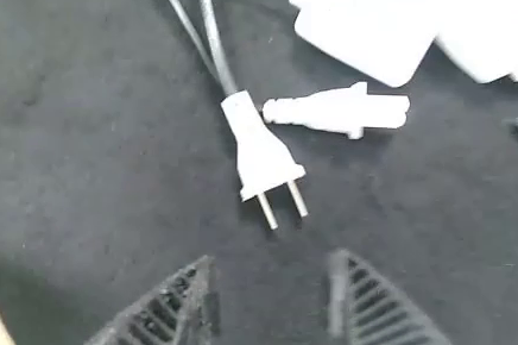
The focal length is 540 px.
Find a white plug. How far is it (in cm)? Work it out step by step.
Pixel: (346, 111)
Endpoints: (292, 123), (408, 100)
Size in pixels = √((408 - 292)² + (123 - 100)²) = 118 px
True size ≈ 4.4 cm
Depth = focal length × true size / size in pixels = 540 × 4.4 / 118 = 20.1 cm
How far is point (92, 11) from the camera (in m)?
0.22
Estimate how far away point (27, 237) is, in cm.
20.7
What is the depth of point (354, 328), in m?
0.10
